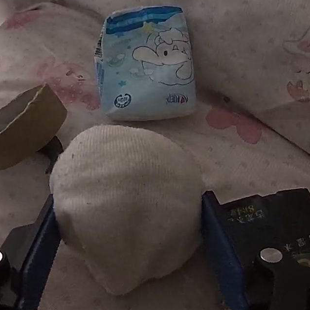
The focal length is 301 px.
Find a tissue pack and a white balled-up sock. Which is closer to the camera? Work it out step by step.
Tissue pack: pixel (146, 64), depth ≈ 18.6 cm
White balled-up sock: pixel (129, 206), depth ≈ 9.9 cm
Depths: 9.9 < 18.6
Closer to the camera: white balled-up sock
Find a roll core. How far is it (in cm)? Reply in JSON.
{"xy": [19, 133], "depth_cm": 14.9}
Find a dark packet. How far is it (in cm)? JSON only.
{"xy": [283, 231], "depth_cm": 11.2}
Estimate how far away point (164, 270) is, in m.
0.109
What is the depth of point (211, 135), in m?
0.176
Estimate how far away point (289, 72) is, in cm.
14.7
